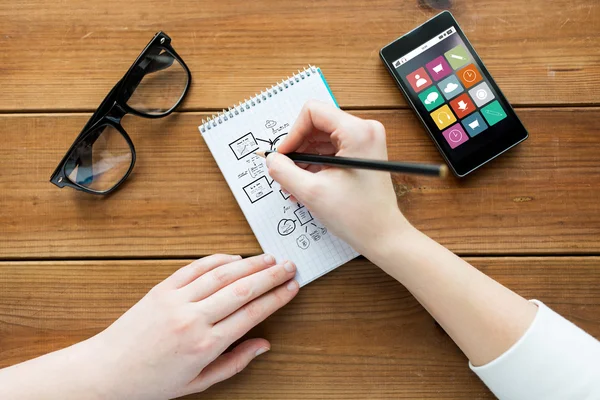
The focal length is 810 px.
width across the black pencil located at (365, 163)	0.6 cm
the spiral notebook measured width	11.5 cm
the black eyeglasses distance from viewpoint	69.8 cm
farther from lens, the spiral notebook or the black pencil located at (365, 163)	the spiral notebook
